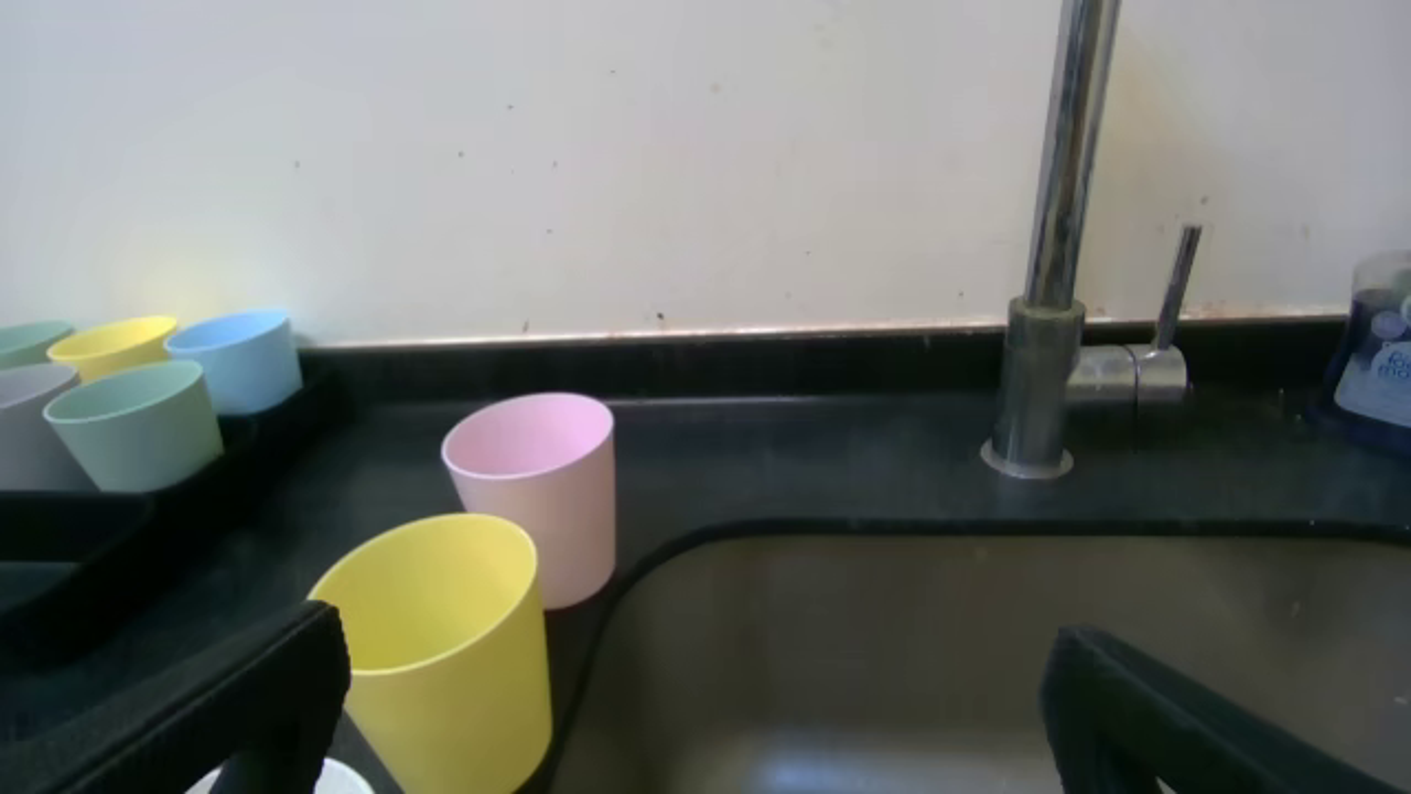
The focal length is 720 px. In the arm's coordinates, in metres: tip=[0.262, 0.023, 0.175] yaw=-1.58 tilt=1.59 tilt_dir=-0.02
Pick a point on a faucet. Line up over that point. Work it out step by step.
Faucet: pixel (1061, 373)
Spot straight below the gripper: below the picture
Offset right in the picture ≈ 0.172 m
Offset up in the picture ≈ 0.265 m
Picture right, in the arm's axes = (cos(yaw), sin(yaw)) = (cos(-1.58), sin(-1.58)) = (-0.009, -1.000)
Picture up, in the arm's axes = (-sin(yaw), cos(yaw)) = (1.000, -0.009)
Move = offset right * picture right + offset up * picture up = 0.172 * (-0.009, -1.000) + 0.265 * (1.000, -0.009) = (0.263, -0.174) m
New position = tip + move = (0.262, 0.023) + (0.263, -0.174) = (0.525, -0.151) m
Distance to move = sqrt(0.263^2 + (-0.174)^2) = 0.315 m
Lined up before the move (within 0.02 m)? 0.315 >= 0.02, so no
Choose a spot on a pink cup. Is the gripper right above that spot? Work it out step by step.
Pink cup: pixel (525, 451)
Spot straight below the gripper: below the picture
Offset right in the picture ≈ -0.099 m
Offset up in the picture ≈ 0.223 m
Picture right, in the arm's axes = (cos(yaw), sin(yaw)) = (cos(-1.58), sin(-1.58)) = (-0.009, -1.000)
Picture up, in the arm's axes = (-sin(yaw), cos(yaw)) = (1.000, -0.009)
Move = offset right * picture right + offset up * picture up = -0.099 * (-0.009, -1.000) + 0.223 * (1.000, -0.009) = (0.224, 0.097) m
New position = tip + move = (0.262, 0.023) + (0.224, 0.097) = (0.486, 0.120) m
Distance to move = sqrt(0.224^2 + 0.097^2) = 0.244 m
Lined up (within 0.02 m)? 0.244 >= 0.02, so no
